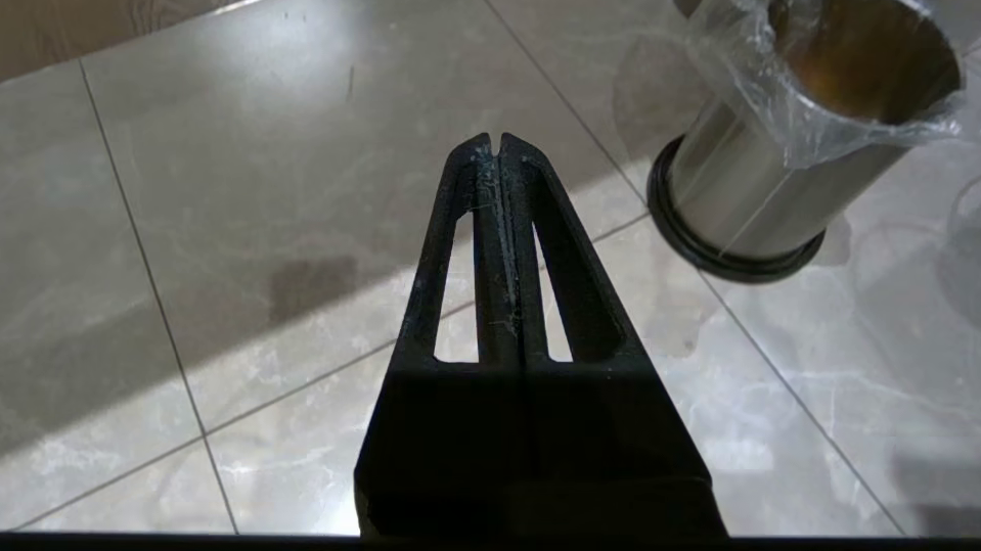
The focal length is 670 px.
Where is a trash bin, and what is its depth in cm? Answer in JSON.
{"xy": [805, 131], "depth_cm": 57.1}
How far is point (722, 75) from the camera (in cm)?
65.3
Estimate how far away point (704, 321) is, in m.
0.80
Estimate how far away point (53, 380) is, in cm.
74.4
